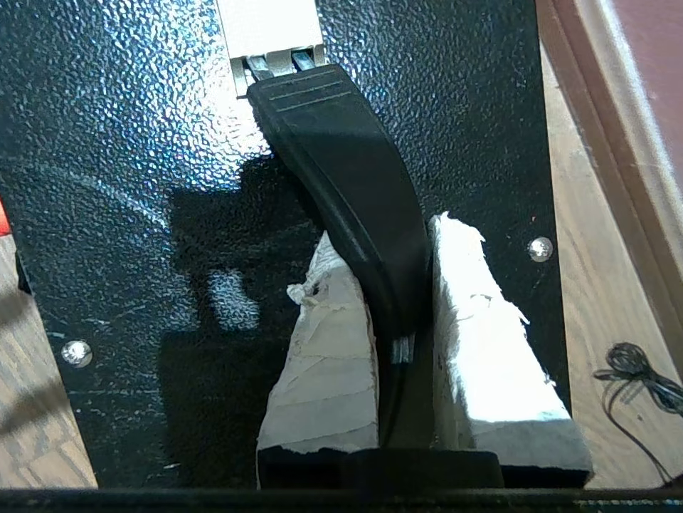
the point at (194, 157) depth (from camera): 118 mm
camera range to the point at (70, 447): 442 mm
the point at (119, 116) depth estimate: 117 mm
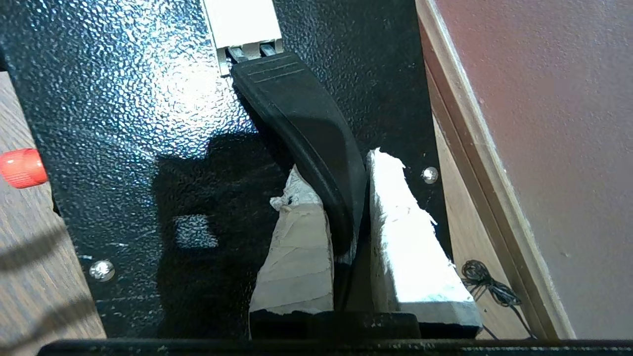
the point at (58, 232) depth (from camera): 405 mm
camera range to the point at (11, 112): 399 mm
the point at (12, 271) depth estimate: 391 mm
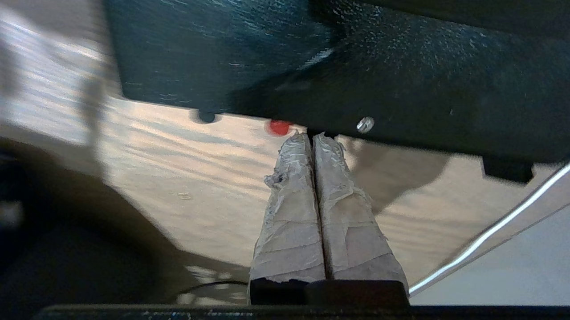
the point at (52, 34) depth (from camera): 301 mm
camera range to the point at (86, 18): 286 mm
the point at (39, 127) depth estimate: 384 mm
